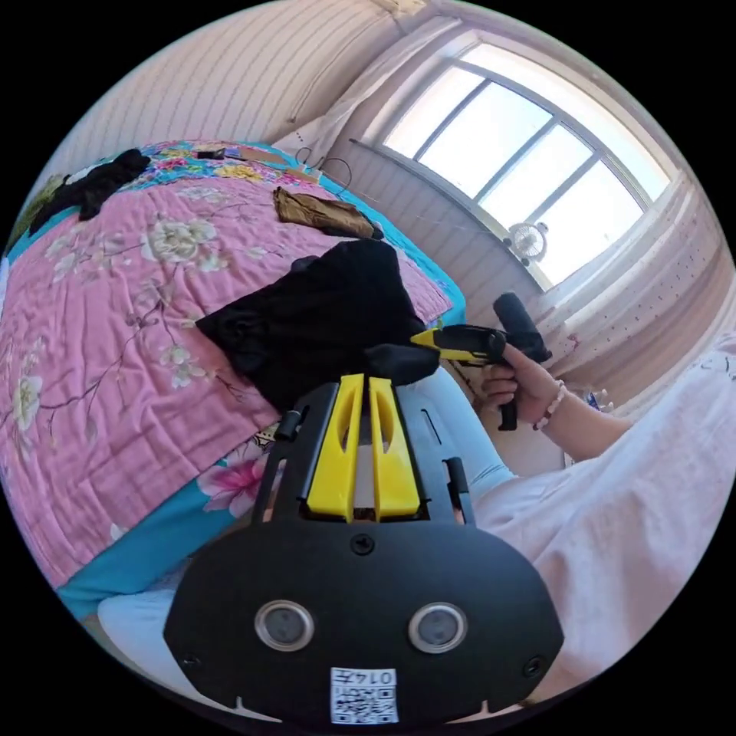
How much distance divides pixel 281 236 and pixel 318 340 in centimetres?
38.2

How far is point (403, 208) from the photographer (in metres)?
1.383

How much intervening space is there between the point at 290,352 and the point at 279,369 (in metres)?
0.027

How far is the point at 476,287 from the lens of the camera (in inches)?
54.37

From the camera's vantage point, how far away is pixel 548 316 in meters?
1.081

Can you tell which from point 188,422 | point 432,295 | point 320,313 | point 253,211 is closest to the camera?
point 188,422

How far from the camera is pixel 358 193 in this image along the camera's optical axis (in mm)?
1495

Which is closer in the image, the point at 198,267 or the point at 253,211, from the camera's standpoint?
the point at 198,267

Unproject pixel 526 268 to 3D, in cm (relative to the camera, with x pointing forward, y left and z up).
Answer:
(110.1, -101.9, 69.5)

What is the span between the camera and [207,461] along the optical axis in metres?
0.190

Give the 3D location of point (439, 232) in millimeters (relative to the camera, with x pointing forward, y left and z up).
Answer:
(1340, -499, 1040)

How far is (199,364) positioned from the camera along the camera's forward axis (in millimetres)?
223

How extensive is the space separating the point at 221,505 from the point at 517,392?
1.302 ft

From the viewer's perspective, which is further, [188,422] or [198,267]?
[198,267]

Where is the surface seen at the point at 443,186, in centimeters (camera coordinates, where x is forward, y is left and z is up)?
(121.9, -55.0, 143.6)

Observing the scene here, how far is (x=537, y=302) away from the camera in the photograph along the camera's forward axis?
1.142 meters

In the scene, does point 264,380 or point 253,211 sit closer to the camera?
point 264,380

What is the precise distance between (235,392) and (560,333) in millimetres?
1614

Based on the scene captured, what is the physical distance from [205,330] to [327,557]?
0.311 metres

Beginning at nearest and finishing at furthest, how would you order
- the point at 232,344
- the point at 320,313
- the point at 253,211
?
1. the point at 232,344
2. the point at 320,313
3. the point at 253,211

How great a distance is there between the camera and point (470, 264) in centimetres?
133.4

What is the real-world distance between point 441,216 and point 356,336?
1.555m

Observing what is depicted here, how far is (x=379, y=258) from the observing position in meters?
0.300
